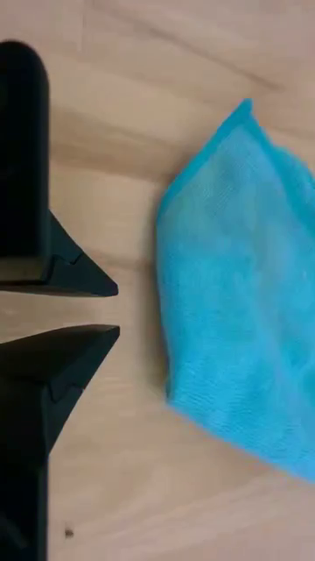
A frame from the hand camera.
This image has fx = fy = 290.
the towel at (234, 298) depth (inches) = 5
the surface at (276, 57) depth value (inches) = 7
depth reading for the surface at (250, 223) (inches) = 5
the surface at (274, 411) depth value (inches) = 6
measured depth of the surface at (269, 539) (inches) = 7
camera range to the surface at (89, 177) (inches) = 5
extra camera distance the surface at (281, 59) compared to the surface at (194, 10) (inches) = 1
